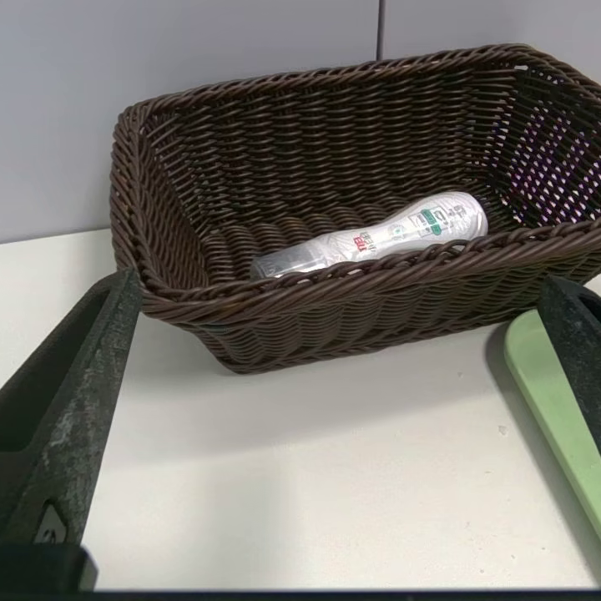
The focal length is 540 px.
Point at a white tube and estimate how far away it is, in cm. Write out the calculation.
Pixel: (376, 235)
Opposite edges: (256, 258), (483, 210)
Size in pixels = √((483 - 256)² + (258 - 210)²) = 232 px
True size ≈ 14.7 cm
Distance = focal length · true size / size in pixels = 540 · 14.7 / 232 = 34.2 cm
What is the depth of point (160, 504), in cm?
27.3
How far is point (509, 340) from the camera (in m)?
0.315
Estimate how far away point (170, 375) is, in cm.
32.8
